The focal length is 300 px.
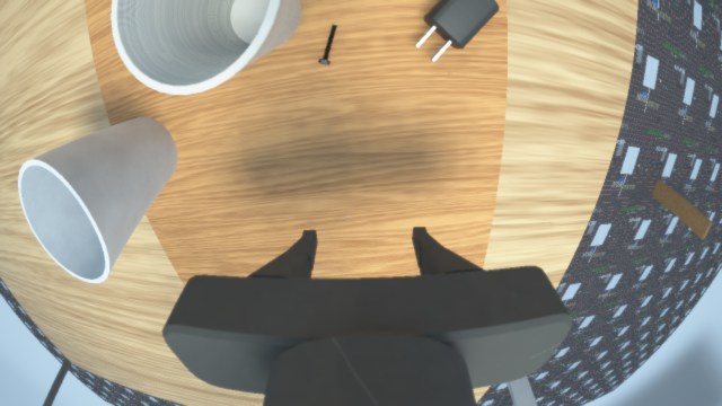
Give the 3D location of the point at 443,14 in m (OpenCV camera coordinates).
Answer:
(0.046, -0.104, 0.136)

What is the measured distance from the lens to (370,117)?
187 mm

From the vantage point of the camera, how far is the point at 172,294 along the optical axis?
27.9cm

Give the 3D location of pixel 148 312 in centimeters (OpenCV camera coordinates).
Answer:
(-28.0, 14.5, 30.1)

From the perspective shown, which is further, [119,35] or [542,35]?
[542,35]

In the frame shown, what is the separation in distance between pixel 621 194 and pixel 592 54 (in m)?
1.290

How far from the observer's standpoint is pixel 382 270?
0.257 metres

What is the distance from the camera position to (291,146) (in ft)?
0.642

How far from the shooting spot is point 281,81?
0.566 ft

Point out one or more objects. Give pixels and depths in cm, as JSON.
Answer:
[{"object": "bolt", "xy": [328, 46], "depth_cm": 15.9}, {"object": "cup", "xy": [197, 38], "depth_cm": 11.5}, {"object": "plug", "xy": [458, 21], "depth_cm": 13.8}]

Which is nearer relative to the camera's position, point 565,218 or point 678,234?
point 565,218

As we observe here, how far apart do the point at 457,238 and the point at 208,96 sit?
0.729 ft

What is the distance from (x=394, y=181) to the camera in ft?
0.694

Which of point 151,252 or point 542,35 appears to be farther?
point 151,252

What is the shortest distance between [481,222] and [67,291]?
1.947ft

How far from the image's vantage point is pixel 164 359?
37.0 cm

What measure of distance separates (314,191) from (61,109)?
0.845ft

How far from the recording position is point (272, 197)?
0.710ft
